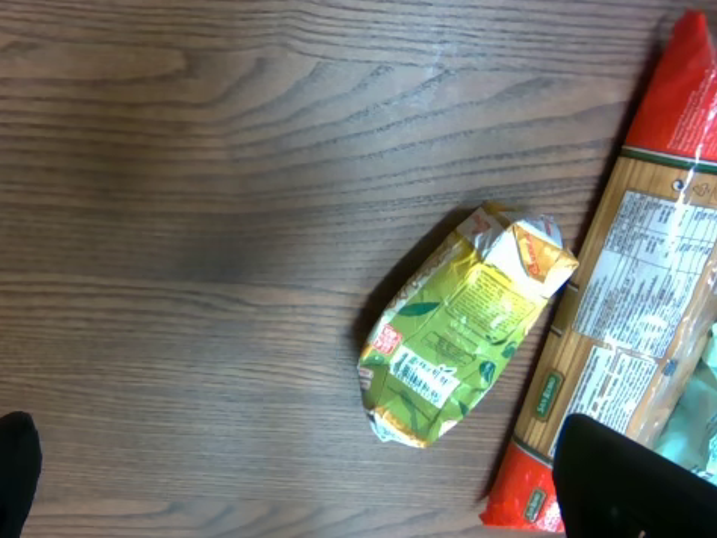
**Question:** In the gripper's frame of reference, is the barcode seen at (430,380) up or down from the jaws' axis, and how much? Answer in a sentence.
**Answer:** The gripper should go 9.7 centimetres down.

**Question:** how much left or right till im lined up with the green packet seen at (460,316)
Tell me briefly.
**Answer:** Should be 8.5 centimetres right.

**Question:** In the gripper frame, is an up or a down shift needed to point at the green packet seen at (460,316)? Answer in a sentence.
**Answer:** Go down.

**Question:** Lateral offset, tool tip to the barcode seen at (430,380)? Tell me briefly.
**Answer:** For the barcode seen at (430,380): 7.5 centimetres right.

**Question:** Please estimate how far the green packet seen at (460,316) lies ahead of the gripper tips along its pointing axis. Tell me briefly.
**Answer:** About 13.8 centimetres, forward only.

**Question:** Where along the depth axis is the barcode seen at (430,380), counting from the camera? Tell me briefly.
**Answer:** Roughly 26.2 centimetres from the viewpoint.

